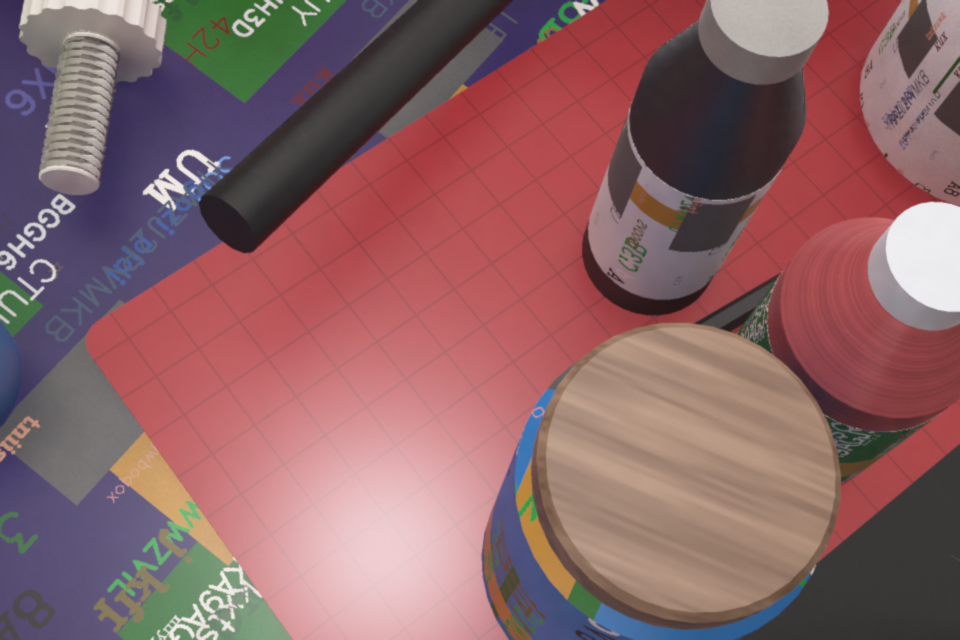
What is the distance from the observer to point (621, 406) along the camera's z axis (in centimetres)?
32.2

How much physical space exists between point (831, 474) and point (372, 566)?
0.17 metres

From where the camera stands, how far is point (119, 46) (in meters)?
0.46

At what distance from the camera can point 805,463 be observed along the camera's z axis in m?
0.32

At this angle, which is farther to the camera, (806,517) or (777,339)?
(777,339)

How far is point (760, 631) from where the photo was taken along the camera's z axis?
1200 mm

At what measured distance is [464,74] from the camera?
498 millimetres

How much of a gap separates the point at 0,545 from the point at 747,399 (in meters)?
0.24

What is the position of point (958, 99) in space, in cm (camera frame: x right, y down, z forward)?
(15.7, -7.2, 44.1)

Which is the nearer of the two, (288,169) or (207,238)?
(288,169)

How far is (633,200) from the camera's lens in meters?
0.41

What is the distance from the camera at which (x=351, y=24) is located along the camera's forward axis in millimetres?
502

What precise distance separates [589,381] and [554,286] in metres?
0.15

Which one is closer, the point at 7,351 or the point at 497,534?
the point at 497,534

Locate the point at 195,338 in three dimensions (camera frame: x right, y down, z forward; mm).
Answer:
(-95, 6, 450)

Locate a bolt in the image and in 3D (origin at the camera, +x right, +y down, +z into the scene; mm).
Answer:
(87, 76), at (-131, -81, 448)

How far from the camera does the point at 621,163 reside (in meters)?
0.40

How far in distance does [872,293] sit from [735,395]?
0.05 metres
